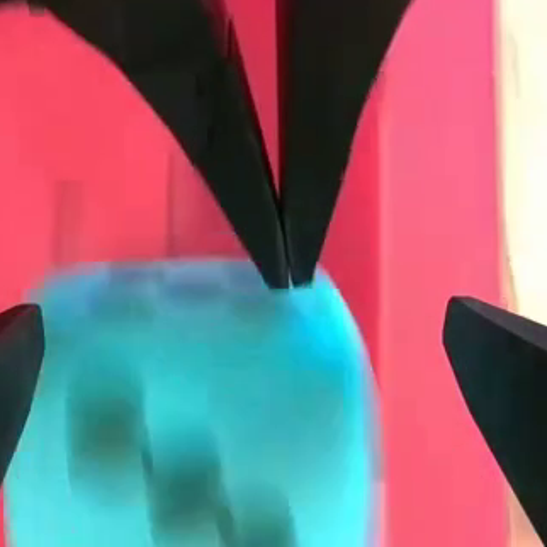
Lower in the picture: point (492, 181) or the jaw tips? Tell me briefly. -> The jaw tips are lower in the picture.
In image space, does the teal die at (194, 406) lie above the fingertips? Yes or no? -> No.
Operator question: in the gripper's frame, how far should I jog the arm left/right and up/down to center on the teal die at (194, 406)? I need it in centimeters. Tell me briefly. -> It's 1 cm to the left and 2 cm down.
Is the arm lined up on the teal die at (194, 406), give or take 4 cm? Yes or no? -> yes
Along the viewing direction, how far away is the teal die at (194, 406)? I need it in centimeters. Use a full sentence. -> Measured from the camera, the teal die at (194, 406) is 12 cm away.
